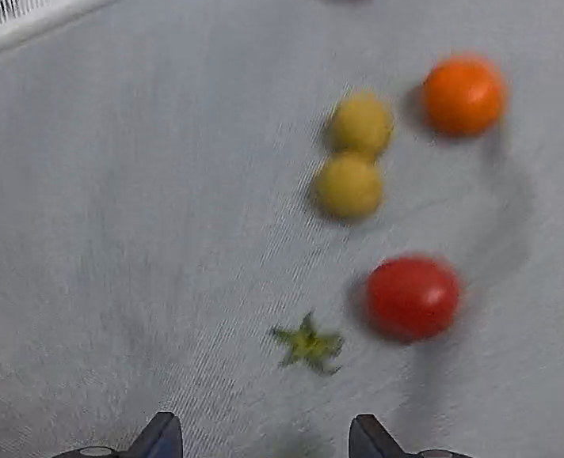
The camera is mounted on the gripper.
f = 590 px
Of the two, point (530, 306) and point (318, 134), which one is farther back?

Point (318, 134)

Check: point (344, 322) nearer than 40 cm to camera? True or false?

True

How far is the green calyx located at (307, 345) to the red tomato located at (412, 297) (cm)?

4.0 cm

